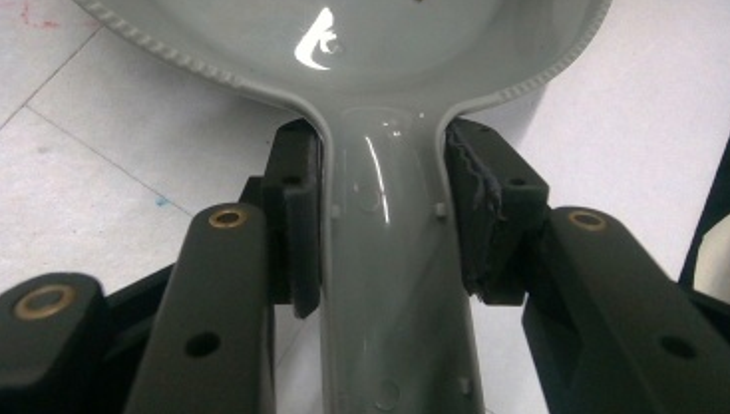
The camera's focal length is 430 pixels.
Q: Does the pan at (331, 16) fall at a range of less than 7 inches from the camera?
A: Yes
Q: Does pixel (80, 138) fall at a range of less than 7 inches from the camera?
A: Yes
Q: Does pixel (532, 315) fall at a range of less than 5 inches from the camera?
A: Yes
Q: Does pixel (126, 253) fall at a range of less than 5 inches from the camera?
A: Yes
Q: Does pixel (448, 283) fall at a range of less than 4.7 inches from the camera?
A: Yes
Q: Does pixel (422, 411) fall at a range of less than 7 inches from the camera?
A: Yes
